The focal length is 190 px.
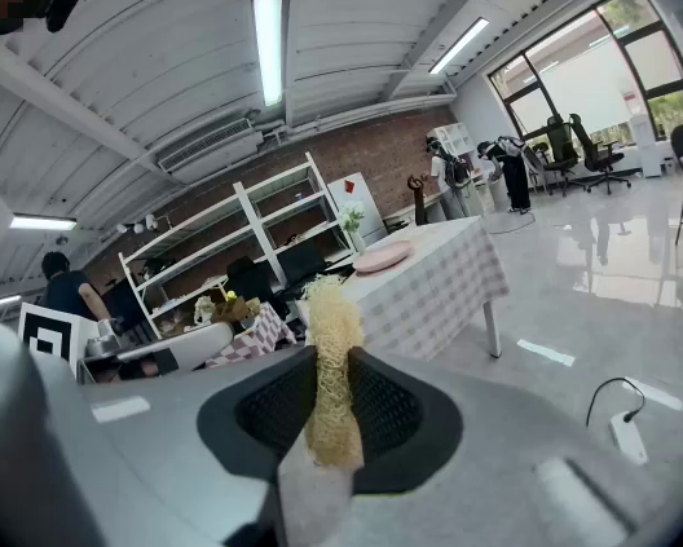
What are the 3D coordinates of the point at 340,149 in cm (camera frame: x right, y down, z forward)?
(0.2, -208.3, 289.4)

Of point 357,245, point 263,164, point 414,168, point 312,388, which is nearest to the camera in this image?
point 312,388

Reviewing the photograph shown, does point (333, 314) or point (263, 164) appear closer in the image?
point (333, 314)

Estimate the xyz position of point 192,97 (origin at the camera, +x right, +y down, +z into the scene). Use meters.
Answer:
(-1.537, -1.761, 1.201)

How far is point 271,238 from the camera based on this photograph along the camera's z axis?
2751 mm

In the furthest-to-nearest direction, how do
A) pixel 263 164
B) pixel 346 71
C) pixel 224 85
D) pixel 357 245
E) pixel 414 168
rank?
pixel 414 168 > pixel 263 164 > pixel 346 71 > pixel 224 85 > pixel 357 245

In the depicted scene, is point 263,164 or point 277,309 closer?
point 277,309

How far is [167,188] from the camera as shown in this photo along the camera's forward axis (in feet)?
7.139

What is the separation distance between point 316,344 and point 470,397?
78 mm

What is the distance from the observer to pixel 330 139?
282.8cm

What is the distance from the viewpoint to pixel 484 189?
2.927 meters

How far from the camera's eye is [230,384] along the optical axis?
0.200 ft

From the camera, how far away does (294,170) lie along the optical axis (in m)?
2.200

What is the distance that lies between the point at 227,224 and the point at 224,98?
1703mm

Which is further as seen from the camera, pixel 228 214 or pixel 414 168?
pixel 414 168

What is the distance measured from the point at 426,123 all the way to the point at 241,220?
4065mm

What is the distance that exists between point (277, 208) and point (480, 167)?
4266 mm

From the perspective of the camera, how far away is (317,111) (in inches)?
102.29

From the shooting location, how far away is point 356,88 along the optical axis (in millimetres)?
2322

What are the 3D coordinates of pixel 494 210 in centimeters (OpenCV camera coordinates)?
(291.7, -112.2, 304.2)

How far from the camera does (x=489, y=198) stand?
2.976m

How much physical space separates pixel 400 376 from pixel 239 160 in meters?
3.314

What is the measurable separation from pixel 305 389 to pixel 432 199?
3.304 meters
